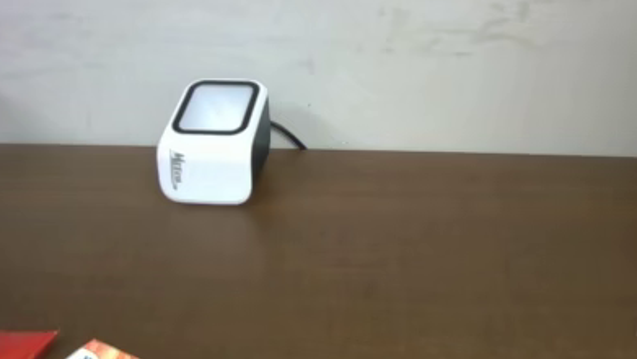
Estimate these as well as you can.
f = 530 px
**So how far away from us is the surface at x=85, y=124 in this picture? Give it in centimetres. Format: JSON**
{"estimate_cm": 66.9}

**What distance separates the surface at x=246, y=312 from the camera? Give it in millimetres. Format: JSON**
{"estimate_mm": 373}

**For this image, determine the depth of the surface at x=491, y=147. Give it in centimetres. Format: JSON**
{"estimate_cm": 61.7}

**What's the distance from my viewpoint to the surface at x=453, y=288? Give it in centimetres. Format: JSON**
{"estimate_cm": 38.6}

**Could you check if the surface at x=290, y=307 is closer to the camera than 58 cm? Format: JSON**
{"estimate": true}

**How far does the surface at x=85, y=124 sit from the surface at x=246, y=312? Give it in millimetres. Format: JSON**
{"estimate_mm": 406}

